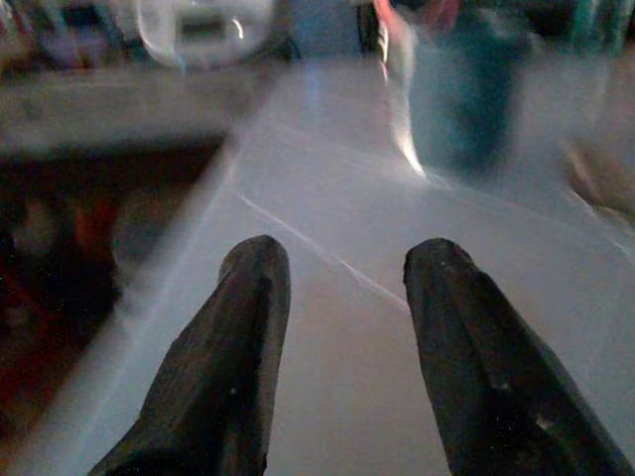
Input: The blue cup at pixel (460, 95) is how far from the camera?
Output: Roughly 24.0 centimeters.
Input: The point at (114, 25) is how far from the camera?
Output: Roughly 92.0 centimeters.
Input: The point at (557, 244) is how far from the camera?
Output: Roughly 20.8 centimeters.
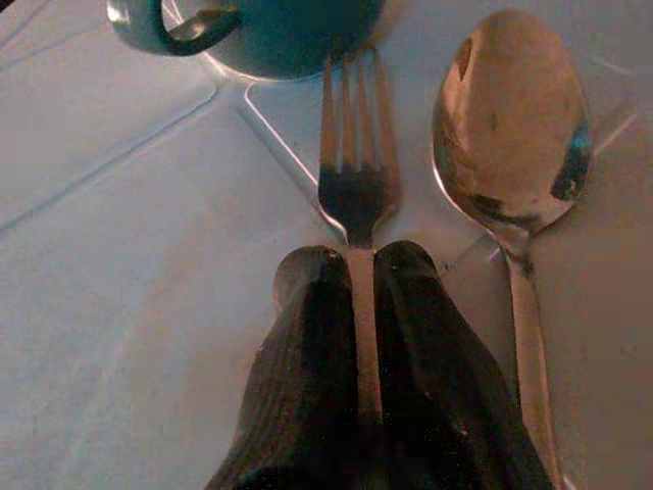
Input: The fork at pixel (358, 163) is how far from the camera?
Output: Roughly 11.7 centimeters.
Input: The point at (438, 153) is how far from the camera?
Output: Roughly 11.4 centimeters.
Input: The point at (38, 346) is how far from the camera?
Output: Roughly 10.7 centimeters.
